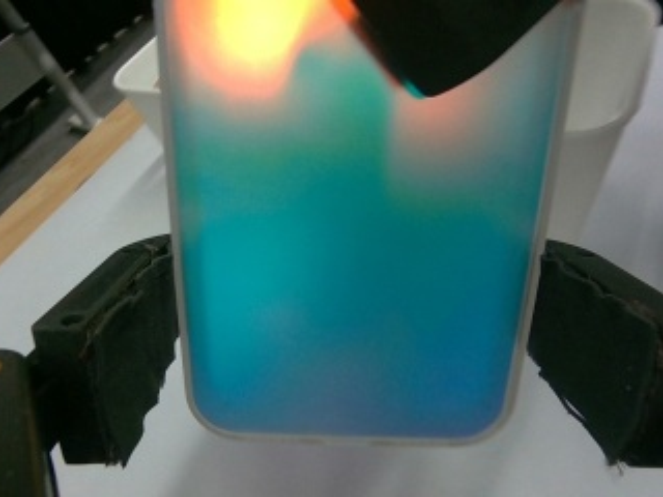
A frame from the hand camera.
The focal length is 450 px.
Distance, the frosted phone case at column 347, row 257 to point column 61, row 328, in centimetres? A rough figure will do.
5 cm.
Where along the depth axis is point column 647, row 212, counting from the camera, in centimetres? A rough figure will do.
25 cm.
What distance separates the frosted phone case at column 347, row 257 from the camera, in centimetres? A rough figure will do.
8 cm.
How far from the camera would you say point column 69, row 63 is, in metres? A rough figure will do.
1.98 m.
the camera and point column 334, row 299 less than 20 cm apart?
Yes.
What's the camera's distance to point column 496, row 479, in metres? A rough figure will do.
0.19 m.
